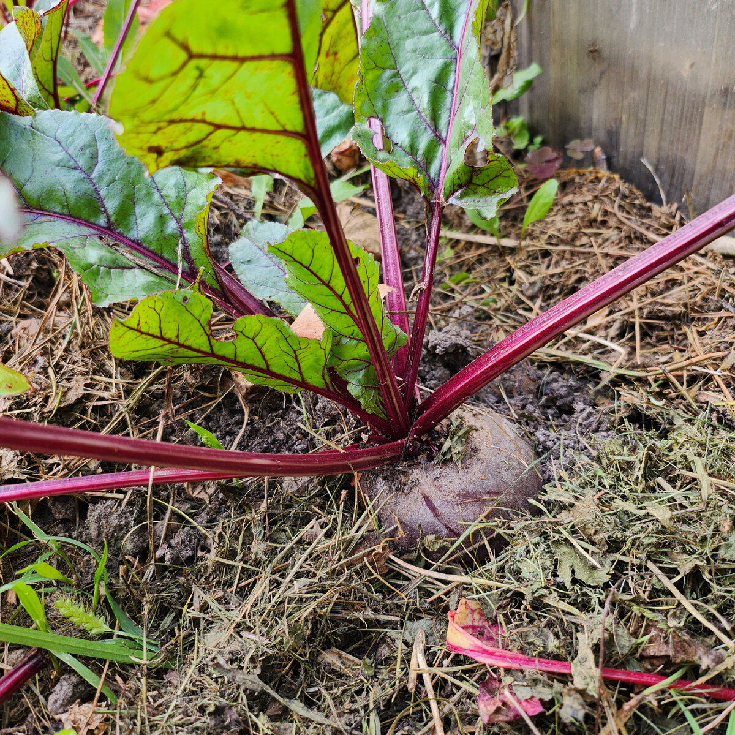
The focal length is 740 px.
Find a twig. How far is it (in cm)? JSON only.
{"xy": [655, 180], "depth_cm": 46.2}
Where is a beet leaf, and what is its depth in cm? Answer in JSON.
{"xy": [198, 342], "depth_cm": 29.8}
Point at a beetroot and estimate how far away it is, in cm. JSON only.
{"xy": [457, 489], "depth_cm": 33.3}
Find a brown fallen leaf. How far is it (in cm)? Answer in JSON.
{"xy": [677, 648], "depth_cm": 27.7}
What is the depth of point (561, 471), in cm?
34.5
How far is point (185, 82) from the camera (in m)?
0.233
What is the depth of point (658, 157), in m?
0.454
